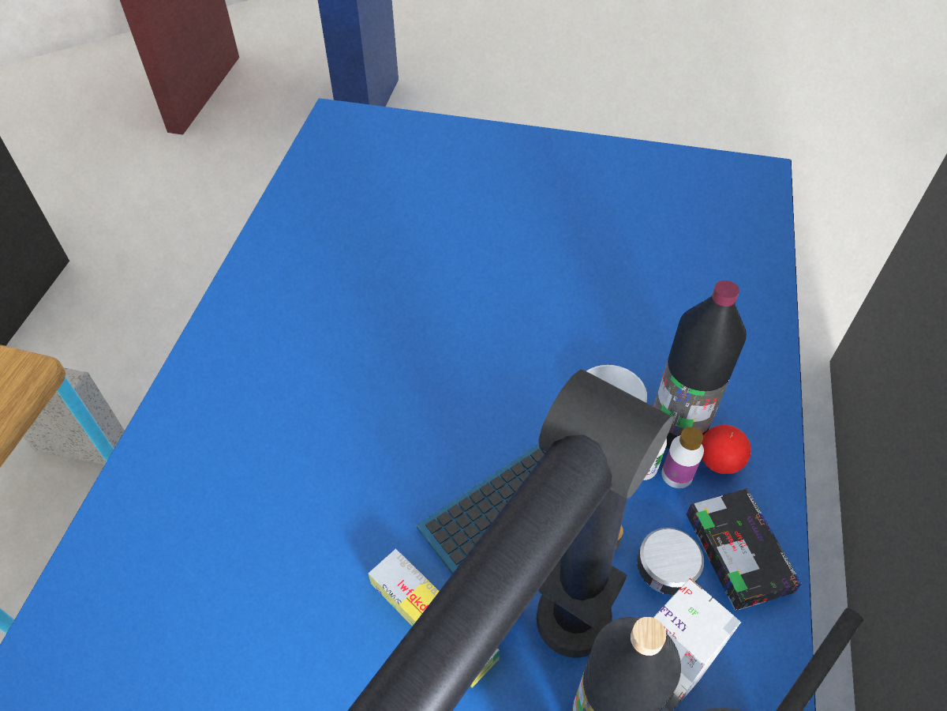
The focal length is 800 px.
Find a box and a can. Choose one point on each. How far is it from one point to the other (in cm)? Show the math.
Box: pixel (743, 549), depth ≈ 107.5 cm
Can: pixel (669, 560), depth ≈ 106.3 cm
Difference in the image plane ≈ 10.3 cm
Depth difference = 107.5 − 106.3 = 1.2 cm
Total distance = √(difference in the image plane² + depth difference²) = √(10.3² + 1.2²) = 10.4 cm
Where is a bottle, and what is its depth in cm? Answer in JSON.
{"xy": [683, 458], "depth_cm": 111.2}
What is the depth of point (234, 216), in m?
2.454
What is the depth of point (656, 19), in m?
3.169
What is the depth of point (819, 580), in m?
1.723
